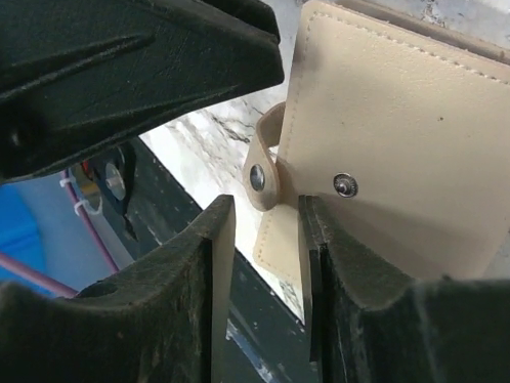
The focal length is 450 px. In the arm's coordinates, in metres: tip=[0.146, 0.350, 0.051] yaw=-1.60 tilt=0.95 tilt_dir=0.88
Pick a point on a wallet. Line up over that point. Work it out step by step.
Wallet: at (419, 123)
Spot straight below the gripper: (274, 201)
Offset right in the image ≈ 0.043 m
Offset up in the image ≈ 0.033 m
Image right, in the arm's axes = (cos(yaw), sin(yaw)) = (cos(-1.60), sin(-1.60)) = (-0.029, -1.000)
Image up, in the arm's axes = (-sin(yaw), cos(yaw)) = (1.000, -0.029)
Move = offset right × image right + offset up × image up = 0.043 × (-0.029, -1.000) + 0.033 × (1.000, -0.029) = (0.032, -0.044) m
Target = tip + move = (0.146, 0.350) + (0.032, -0.044) = (0.178, 0.306) m
Distance to move = √(0.032² + (-0.044)²) = 0.054 m
Already lined up (within 0.02 m)? 0.054 ≥ 0.02, so no
